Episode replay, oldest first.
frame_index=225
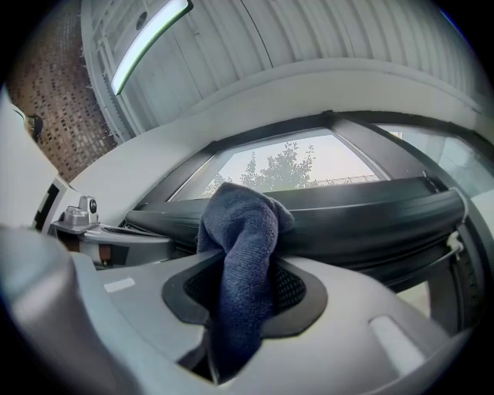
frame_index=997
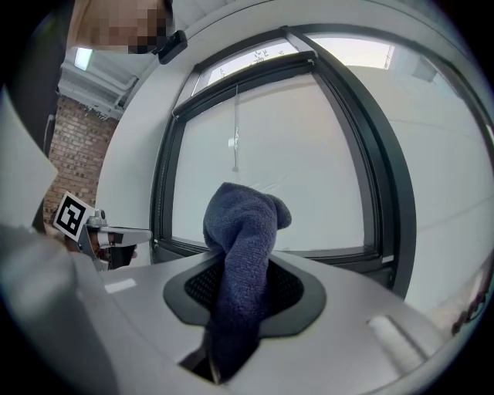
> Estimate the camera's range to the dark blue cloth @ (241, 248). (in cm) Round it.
8 cm.
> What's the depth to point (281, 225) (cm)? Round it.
10 cm.
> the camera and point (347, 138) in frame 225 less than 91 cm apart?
Yes.
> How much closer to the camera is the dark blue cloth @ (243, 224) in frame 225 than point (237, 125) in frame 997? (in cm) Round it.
37 cm.
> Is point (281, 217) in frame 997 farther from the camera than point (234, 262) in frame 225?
Yes.
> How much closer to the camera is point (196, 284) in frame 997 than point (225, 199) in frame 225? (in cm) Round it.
5 cm.
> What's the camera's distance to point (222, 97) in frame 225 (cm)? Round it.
71 cm.
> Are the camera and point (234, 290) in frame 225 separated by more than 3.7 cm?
Yes.
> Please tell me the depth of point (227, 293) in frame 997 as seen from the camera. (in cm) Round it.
7 cm.
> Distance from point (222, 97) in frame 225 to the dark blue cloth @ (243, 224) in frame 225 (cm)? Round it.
98 cm.
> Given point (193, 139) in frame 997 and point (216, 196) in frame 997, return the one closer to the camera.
Point (216, 196) in frame 997.
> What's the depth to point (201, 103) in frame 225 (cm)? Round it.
76 cm.
